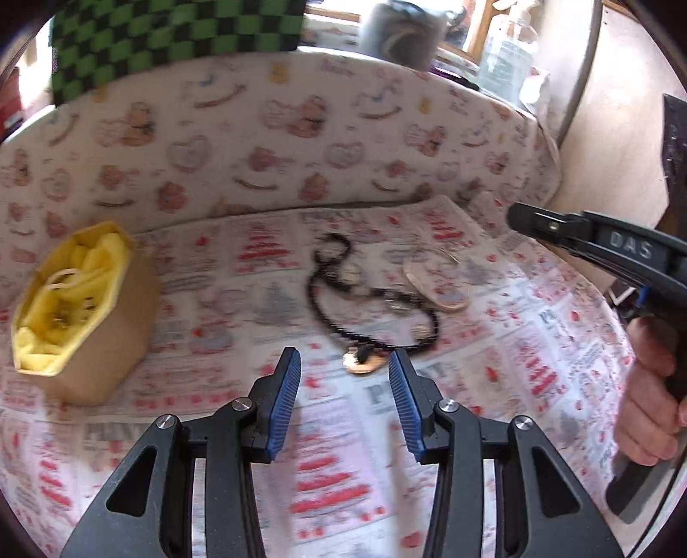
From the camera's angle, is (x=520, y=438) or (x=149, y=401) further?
(x=149, y=401)

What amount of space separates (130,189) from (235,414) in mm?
206

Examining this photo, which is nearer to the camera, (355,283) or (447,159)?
(355,283)

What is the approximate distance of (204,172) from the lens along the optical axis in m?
0.180

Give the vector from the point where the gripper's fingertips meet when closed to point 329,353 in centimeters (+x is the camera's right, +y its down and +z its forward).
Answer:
(-0.7, 0.4, 2.2)

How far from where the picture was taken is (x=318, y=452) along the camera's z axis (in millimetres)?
114

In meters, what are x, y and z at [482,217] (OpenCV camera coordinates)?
(0.176, -0.087, 0.288)

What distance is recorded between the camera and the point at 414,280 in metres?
0.202

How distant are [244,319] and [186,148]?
0.140 metres

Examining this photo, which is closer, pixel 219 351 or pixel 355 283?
pixel 219 351

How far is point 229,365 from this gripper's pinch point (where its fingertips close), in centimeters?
6.4

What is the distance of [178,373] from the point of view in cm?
12.4

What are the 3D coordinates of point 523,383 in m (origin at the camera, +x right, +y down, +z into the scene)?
(0.135, 0.072, 0.153)

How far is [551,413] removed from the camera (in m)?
0.137

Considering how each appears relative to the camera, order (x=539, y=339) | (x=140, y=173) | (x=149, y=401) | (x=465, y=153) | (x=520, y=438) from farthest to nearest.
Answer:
(x=465, y=153) > (x=539, y=339) > (x=140, y=173) > (x=149, y=401) > (x=520, y=438)

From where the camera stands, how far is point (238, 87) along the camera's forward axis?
0.444 ft

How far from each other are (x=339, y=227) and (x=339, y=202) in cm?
4.4

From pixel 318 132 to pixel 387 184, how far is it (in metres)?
0.101

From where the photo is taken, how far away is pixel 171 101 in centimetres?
12.0

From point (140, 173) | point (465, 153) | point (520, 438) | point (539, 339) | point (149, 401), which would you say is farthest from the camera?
point (465, 153)

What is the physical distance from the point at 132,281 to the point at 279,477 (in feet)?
0.429

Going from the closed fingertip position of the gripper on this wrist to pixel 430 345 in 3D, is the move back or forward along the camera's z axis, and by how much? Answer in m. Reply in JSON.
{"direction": "forward", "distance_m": 0.034}

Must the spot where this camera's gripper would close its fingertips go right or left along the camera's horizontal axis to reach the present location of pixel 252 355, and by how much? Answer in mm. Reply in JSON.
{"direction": "left", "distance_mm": 51}

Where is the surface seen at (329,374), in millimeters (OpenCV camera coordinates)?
(-7, 50, 144)

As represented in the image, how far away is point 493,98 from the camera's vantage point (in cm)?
22.3

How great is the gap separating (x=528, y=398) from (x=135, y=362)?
0.858 ft

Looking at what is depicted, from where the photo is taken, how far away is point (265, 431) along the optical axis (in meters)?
0.067
